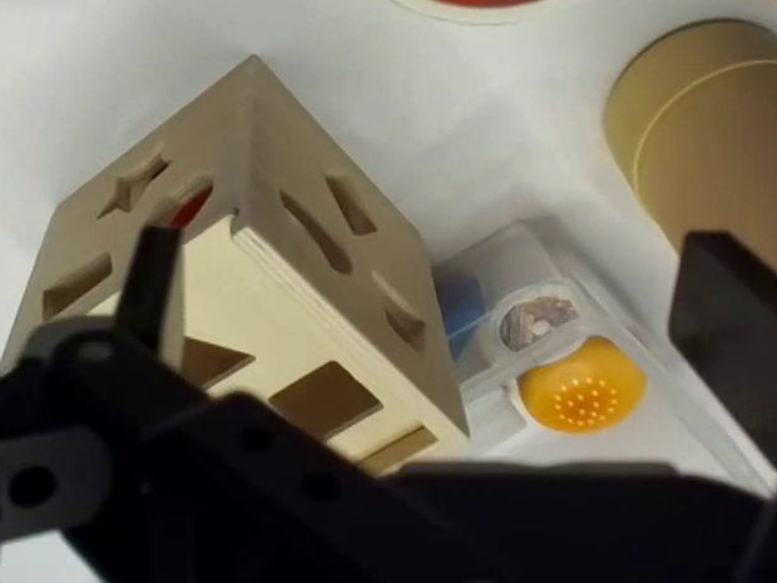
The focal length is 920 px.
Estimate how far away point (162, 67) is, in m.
0.444
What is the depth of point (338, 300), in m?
0.355
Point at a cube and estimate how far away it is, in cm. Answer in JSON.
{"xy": [261, 294], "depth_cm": 35.0}
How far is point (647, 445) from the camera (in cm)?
55.9
